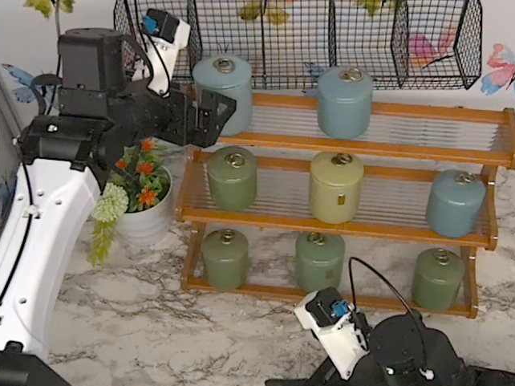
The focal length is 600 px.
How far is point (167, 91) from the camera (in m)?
0.695
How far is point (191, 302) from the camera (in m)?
1.019
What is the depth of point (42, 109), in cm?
60.9
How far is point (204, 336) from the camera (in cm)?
98.5
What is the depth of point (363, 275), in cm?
106.0
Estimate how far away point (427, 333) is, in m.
0.550
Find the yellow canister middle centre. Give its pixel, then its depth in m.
(335, 176), 0.881 m
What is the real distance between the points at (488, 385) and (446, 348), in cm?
8.3
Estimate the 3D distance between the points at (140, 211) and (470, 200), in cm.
52.5
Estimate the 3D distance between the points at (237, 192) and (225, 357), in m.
0.264
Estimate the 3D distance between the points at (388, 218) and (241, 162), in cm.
25.0
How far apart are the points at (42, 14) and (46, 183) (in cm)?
61.0
